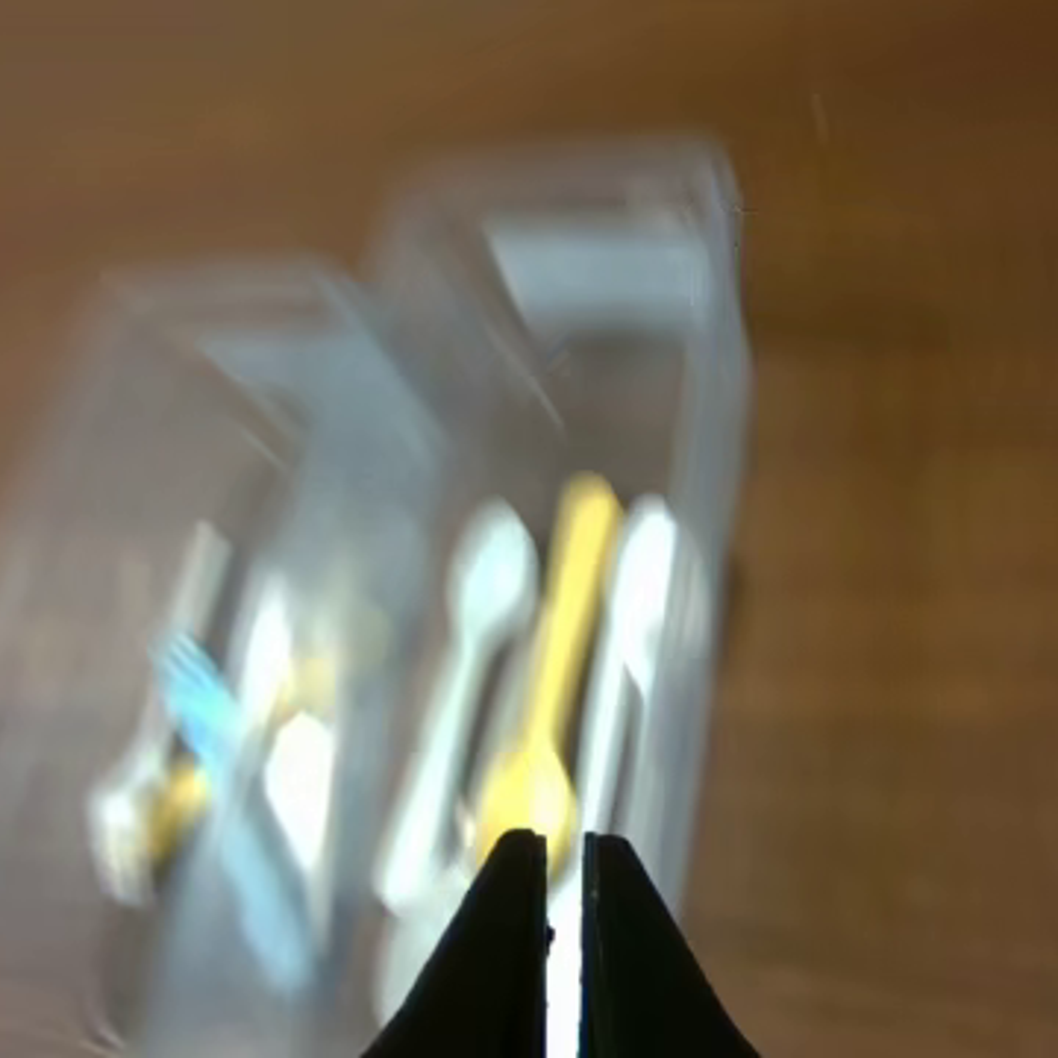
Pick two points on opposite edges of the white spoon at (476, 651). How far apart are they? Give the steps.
Actual size ≈ 16.1 cm
Edges: (414, 904), (511, 513)
Size in the image = √((511 − 414)² + (904 − 513)²) = 403 px
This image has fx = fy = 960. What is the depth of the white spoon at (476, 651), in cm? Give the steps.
Depth = focal length × actual size ÷ size in the image = 960 × 16.1 ÷ 403 = 38.4 cm
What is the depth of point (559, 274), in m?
0.399
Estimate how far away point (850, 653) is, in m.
0.348
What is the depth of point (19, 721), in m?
0.465
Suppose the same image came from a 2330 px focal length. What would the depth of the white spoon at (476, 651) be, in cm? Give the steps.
Depth = focal length × actual size ÷ size in the image = 2330 × 16.1 ÷ 403 = 93.1 cm
